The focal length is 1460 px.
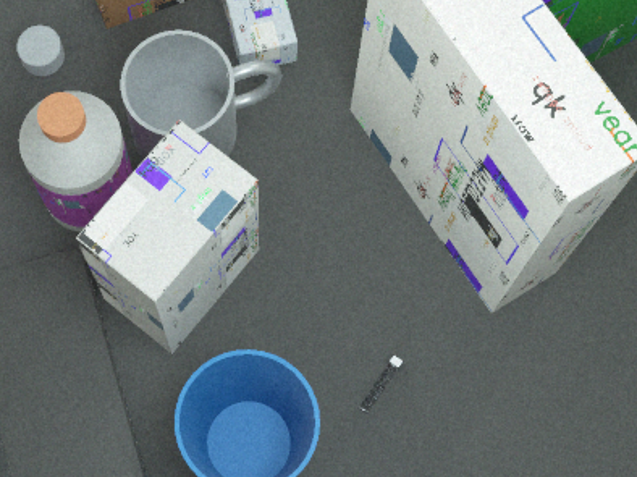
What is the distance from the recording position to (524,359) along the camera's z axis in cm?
105.2

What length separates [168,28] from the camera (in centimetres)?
110.9

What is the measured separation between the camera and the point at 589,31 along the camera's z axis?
3.370 ft

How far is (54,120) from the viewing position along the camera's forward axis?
0.92 metres

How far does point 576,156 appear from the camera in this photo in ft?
2.61

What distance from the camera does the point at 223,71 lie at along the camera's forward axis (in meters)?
1.02

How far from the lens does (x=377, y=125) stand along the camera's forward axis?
105.1 centimetres
